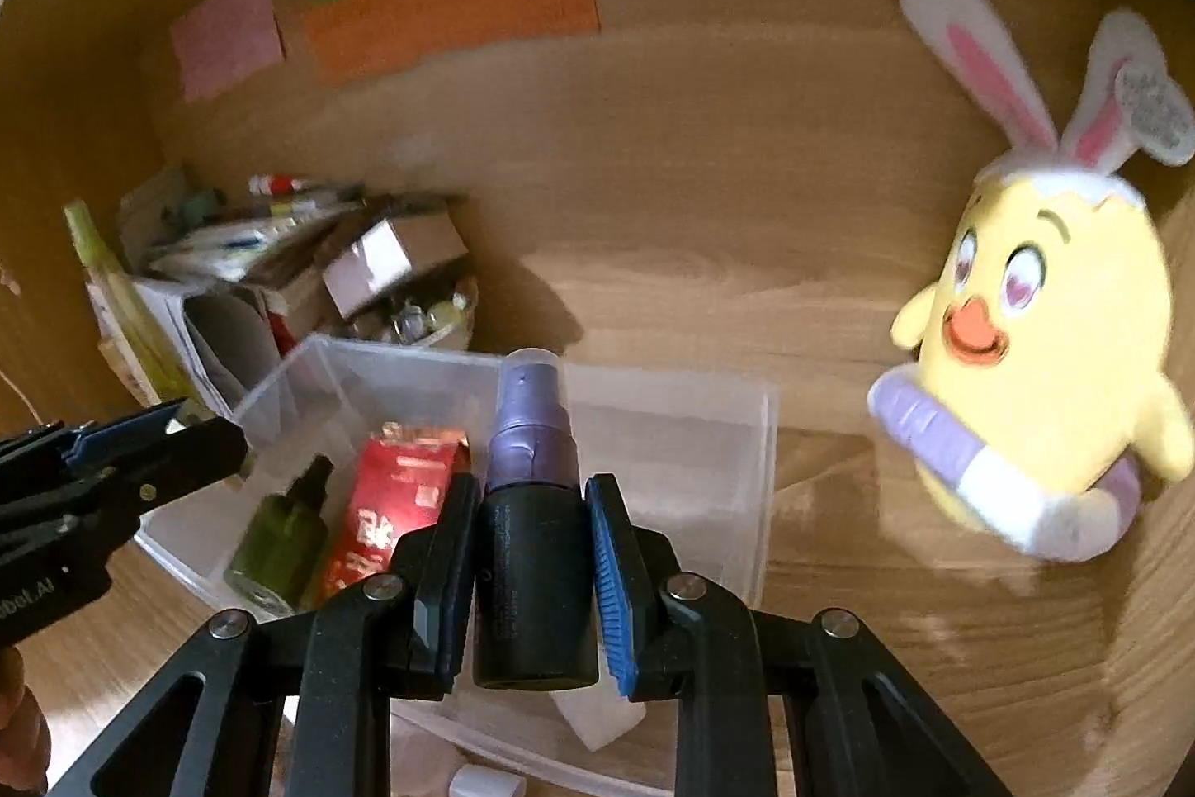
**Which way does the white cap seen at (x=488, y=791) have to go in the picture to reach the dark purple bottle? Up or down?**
up

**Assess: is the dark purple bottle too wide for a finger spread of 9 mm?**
yes

